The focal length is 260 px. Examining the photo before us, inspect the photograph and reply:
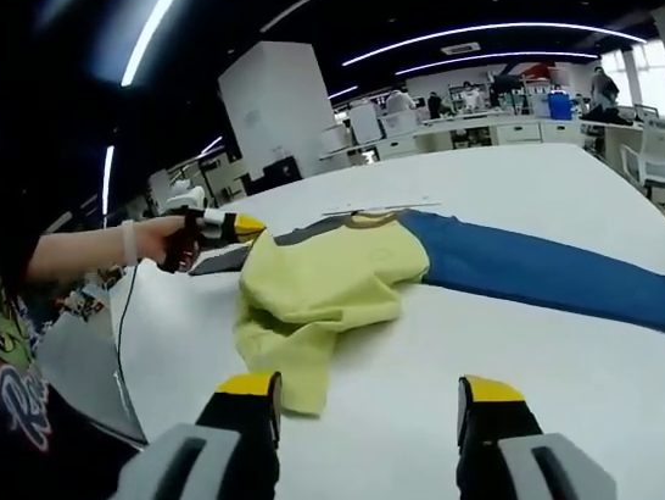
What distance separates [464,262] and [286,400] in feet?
0.754

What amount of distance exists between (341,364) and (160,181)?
660.8 cm

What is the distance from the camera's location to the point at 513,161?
55.1 cm

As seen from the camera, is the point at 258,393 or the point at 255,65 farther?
the point at 255,65

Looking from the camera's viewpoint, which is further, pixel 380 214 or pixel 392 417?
pixel 380 214

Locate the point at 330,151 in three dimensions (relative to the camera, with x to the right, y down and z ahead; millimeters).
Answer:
(-38, -1037, 2585)

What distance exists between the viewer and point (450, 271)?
10.10 inches

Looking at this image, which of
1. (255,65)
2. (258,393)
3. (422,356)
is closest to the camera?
(258,393)

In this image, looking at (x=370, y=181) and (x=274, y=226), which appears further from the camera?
(x=370, y=181)

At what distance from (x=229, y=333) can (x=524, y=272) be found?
357 mm

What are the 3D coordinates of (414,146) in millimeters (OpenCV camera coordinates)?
(714, -932, 2086)

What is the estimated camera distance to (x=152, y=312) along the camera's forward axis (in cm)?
48.3

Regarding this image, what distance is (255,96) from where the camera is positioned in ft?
8.560

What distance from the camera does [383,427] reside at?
0.141 meters

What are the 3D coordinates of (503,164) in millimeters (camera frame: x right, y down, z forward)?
(453, -239, 552)

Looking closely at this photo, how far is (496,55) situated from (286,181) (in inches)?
219.72

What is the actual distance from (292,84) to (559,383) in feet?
10.992

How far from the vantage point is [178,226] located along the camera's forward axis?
0.342 meters

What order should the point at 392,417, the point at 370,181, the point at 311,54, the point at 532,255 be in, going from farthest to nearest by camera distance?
1. the point at 311,54
2. the point at 370,181
3. the point at 532,255
4. the point at 392,417

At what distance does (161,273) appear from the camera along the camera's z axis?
0.777 meters

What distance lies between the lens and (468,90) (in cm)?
421.9

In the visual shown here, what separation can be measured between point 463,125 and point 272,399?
2.621 m

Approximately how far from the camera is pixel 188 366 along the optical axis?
271 mm
